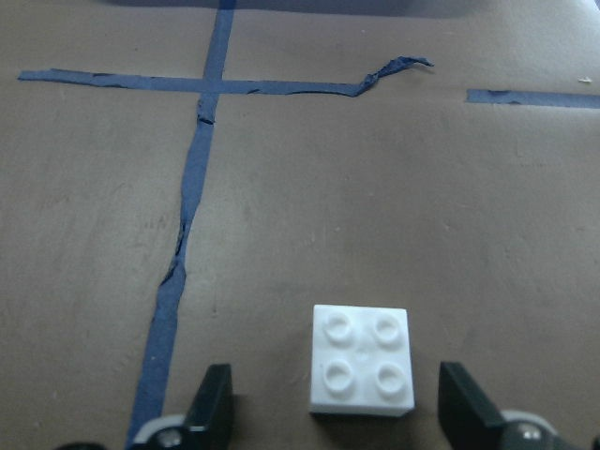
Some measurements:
How far back from the lens is the spot at (202, 392)?
5.1 in

What is the depth value of the spot at (586, 190)?
7.9 in

At what distance from the camera does the spot at (192, 31) appear?
10.0 in

how far is the spot at (586, 190) from the spot at (38, 222) in real life
9.6 in

